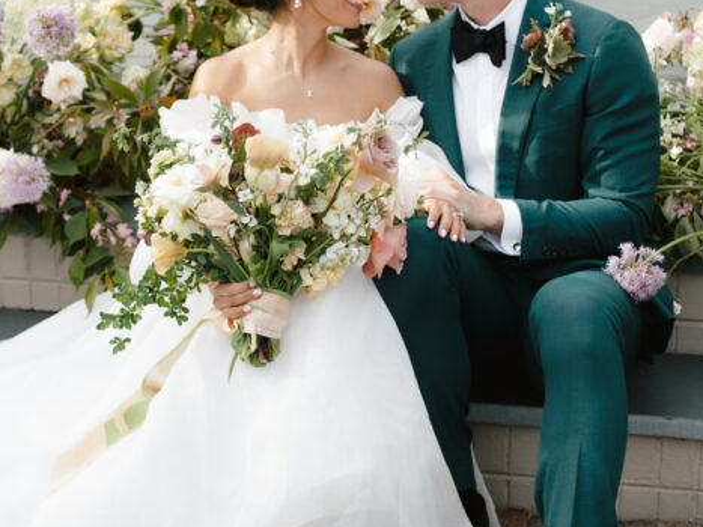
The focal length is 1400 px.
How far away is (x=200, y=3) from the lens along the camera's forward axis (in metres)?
3.53

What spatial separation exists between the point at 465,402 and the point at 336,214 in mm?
495

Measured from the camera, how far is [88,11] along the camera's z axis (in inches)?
141

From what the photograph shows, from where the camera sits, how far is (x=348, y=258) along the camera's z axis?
104 inches

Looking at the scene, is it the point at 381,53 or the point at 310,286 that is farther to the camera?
the point at 381,53

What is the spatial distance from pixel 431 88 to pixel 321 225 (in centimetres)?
58

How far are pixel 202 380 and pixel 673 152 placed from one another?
129 centimetres

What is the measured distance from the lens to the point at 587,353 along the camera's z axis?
8.38ft

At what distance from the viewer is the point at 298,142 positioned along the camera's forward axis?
8.81 ft

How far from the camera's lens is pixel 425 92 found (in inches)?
122

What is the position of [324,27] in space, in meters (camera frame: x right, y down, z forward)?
(-0.06, -0.51, 3.06)

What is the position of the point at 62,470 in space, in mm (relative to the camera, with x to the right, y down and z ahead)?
(-587, 420, 2844)

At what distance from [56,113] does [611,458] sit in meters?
1.72

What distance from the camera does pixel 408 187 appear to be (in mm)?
2743

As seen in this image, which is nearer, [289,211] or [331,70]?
[289,211]

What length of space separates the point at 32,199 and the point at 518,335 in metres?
1.22

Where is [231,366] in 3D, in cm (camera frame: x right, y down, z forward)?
(-23, 20, 267)

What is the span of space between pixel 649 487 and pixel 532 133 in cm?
79

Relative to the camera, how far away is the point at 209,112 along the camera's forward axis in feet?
9.58

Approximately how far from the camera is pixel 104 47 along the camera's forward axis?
11.6ft
